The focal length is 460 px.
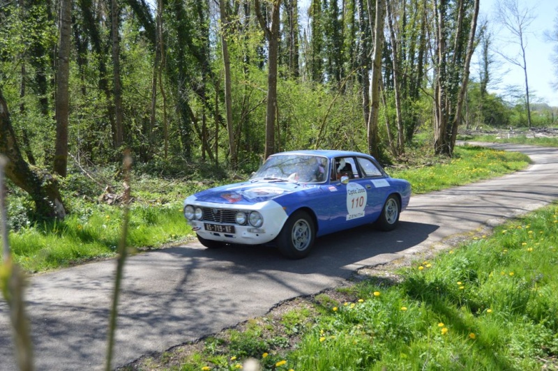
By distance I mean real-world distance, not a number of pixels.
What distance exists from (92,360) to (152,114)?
1640cm

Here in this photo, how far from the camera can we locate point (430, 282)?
5.21m

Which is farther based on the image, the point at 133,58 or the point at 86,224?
the point at 133,58

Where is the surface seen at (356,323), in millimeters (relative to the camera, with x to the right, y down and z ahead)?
(767, 1366, 4543)

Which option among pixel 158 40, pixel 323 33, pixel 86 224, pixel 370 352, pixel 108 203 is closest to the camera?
pixel 370 352

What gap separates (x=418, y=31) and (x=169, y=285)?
32.9 m

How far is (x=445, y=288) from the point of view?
16.9 feet

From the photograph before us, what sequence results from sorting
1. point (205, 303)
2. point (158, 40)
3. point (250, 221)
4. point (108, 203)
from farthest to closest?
point (158, 40), point (108, 203), point (250, 221), point (205, 303)

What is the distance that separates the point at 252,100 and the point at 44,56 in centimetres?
859

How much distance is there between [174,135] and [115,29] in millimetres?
5502

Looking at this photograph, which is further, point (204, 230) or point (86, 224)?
point (86, 224)

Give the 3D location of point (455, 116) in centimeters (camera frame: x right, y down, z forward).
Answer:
(1035, -404, 2706)

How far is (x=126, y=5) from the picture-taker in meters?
20.9

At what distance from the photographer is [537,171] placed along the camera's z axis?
20125mm

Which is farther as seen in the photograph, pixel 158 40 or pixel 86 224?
pixel 158 40

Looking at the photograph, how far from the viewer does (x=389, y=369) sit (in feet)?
12.0

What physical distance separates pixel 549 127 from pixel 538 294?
6476 cm

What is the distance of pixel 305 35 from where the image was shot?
123 feet

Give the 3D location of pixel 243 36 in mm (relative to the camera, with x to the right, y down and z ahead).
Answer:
(-1130, -4683, 14484)

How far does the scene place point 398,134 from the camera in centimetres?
2562

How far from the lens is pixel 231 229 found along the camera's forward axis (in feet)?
21.1

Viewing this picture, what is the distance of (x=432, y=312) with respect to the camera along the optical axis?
183 inches

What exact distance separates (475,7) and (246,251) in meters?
23.7
